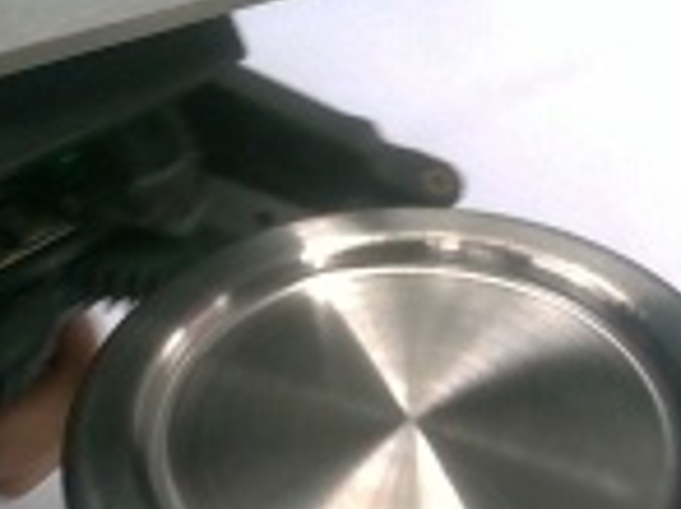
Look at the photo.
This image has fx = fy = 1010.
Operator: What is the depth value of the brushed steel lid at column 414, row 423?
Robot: 102 mm
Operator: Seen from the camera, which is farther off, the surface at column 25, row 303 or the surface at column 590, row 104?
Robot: the surface at column 590, row 104
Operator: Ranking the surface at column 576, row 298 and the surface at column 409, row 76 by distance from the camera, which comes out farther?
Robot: the surface at column 409, row 76
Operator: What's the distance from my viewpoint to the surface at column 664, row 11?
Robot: 502 mm
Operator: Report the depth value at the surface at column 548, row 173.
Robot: 416 mm
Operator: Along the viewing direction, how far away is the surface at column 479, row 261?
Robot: 119 mm
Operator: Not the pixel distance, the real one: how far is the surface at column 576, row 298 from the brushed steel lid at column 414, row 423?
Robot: 26 mm
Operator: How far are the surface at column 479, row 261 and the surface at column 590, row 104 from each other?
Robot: 349 mm
